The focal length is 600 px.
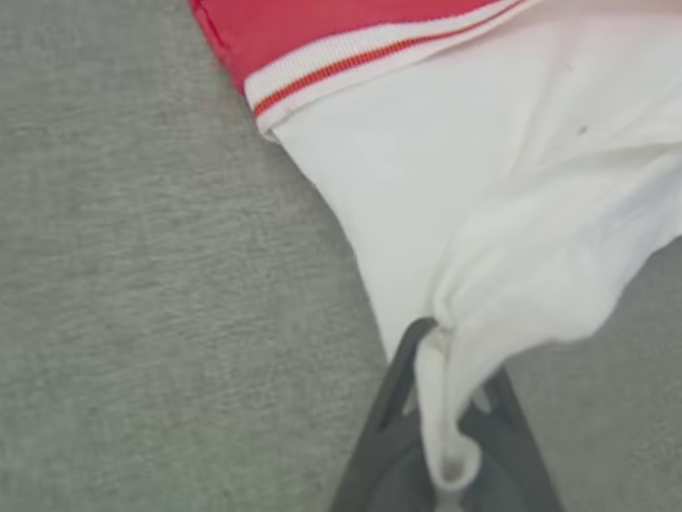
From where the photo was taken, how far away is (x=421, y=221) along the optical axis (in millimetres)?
154

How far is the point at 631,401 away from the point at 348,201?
0.098 m

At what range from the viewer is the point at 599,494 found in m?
0.152

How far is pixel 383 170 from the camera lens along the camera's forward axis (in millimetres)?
160

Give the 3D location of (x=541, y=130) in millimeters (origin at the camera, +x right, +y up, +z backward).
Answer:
(54, 35, -159)

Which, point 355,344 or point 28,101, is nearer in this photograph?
point 355,344

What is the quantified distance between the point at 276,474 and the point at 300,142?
8.8cm

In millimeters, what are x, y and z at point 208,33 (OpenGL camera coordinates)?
(-38, 67, -196)

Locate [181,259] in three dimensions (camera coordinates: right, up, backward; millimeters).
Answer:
(-41, -1, -172)

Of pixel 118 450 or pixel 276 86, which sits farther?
pixel 276 86

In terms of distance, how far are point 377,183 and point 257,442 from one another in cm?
7.3

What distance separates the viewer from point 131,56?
0.197m

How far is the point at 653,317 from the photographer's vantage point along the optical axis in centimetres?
16.5

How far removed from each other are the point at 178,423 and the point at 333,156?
0.079 metres

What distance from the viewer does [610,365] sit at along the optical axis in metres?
0.161

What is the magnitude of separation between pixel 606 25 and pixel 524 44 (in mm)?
25

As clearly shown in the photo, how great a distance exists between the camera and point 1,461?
0.156 m

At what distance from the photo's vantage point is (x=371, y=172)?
16.1 centimetres

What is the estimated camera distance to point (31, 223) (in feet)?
0.580

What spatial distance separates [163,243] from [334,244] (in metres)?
0.045

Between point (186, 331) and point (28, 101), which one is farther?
point (28, 101)
